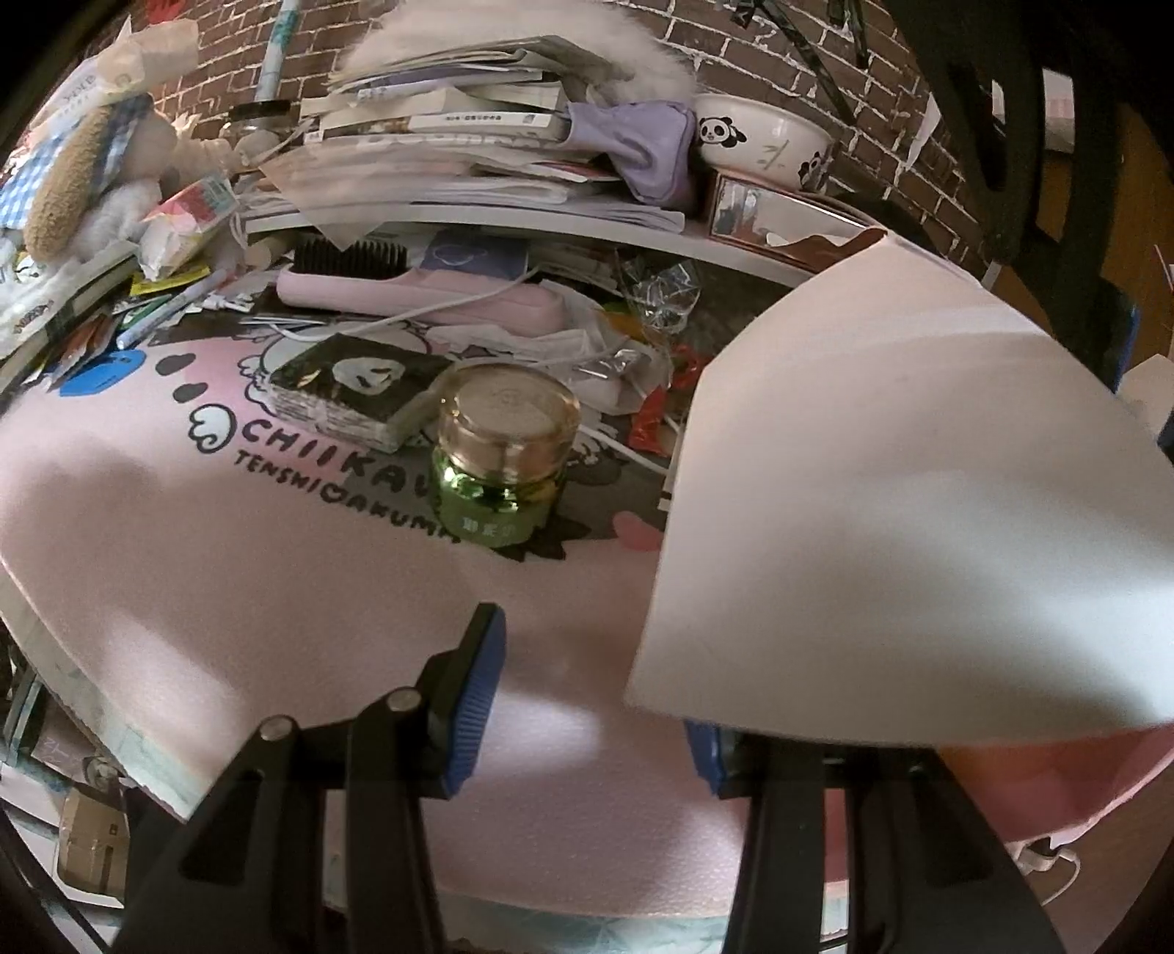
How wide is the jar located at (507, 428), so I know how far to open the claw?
Just about 41 millimeters.
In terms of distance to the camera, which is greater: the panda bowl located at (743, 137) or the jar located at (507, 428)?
My answer is the panda bowl.
